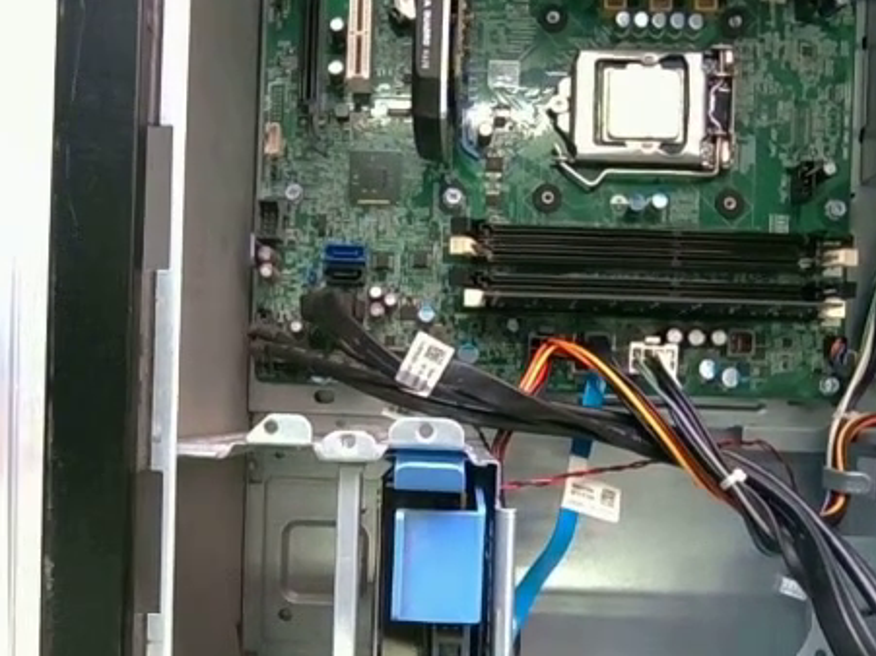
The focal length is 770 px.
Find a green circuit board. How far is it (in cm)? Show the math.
Position in the image: (342, 177)
Edges: (264, 152), (850, 173)
Apparent span = sqrt((850 - 264)^2 + (173 - 152)^2) = 586 px
Real span: about 24.1 cm
Depth = focal length * real span / apparent span = 770 * 24.1 / 586 = 31.7 cm
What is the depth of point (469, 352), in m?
0.32
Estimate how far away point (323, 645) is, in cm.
33.5
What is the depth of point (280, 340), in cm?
29.8
